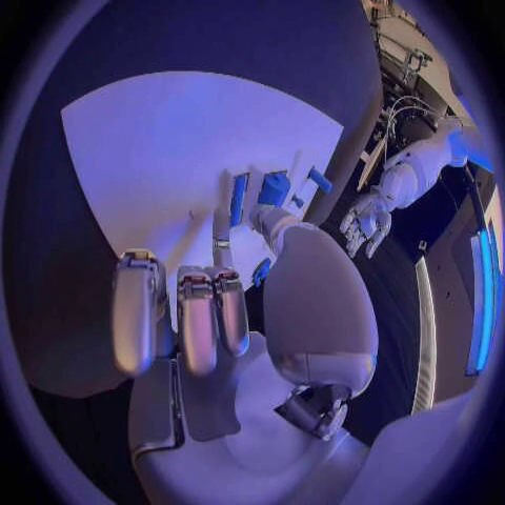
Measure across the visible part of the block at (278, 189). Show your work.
Actual span ≈ 2.9 cm
Opposite edges: (262, 185), (288, 193)
Span in pixels = √((288 − 262)² + (193 − 185)²) = 27 px
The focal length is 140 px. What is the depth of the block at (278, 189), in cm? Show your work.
Depth = focal length × actual span ÷ span in pixels = 140 × 2.9 ÷ 27 = 15.0 cm
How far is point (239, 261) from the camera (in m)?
0.263
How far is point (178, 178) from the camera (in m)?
0.101
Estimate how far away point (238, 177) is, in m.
0.126
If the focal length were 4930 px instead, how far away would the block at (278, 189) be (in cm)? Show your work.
Depth = focal length × actual span ÷ span in pixels = 4930 × 2.9 ÷ 27 = 529.5 cm
